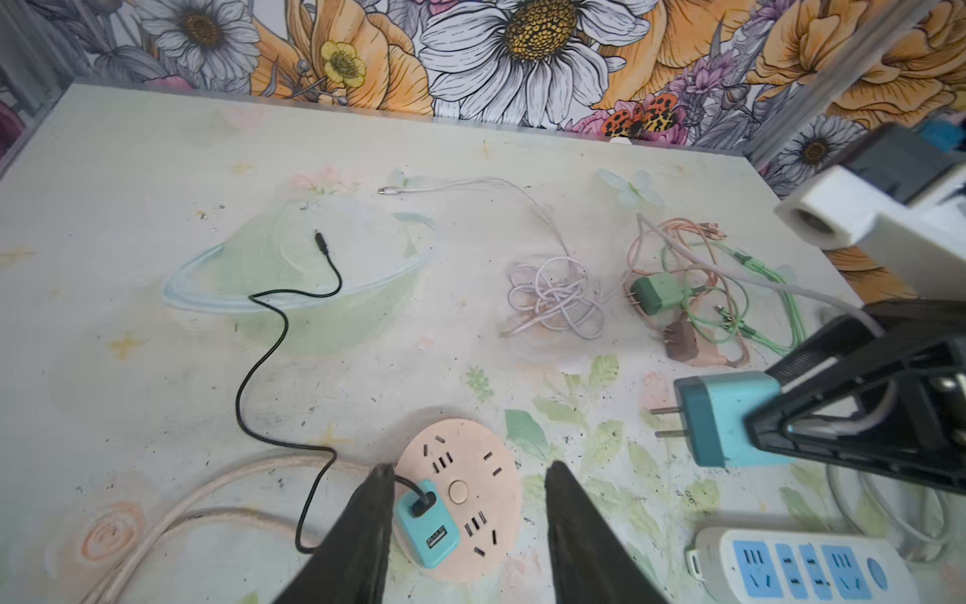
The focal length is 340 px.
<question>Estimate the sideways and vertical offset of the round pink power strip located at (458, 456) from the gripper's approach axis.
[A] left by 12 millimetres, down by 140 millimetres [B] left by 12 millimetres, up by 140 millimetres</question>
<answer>A</answer>
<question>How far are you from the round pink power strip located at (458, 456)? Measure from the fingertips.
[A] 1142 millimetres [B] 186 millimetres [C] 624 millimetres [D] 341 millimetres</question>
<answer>B</answer>
